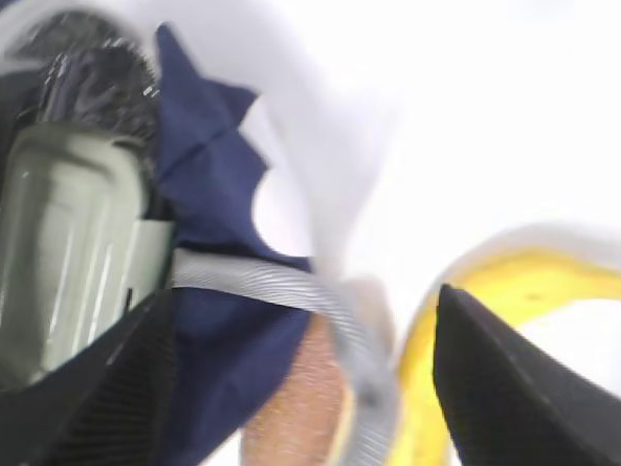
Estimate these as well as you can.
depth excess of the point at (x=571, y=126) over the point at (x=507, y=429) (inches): 5.0
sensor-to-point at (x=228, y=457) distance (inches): 13.1
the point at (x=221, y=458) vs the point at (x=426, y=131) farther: point at (x=221, y=458)
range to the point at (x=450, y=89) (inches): 9.1
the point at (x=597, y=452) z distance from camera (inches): 2.5
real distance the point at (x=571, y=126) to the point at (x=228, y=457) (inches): 10.7
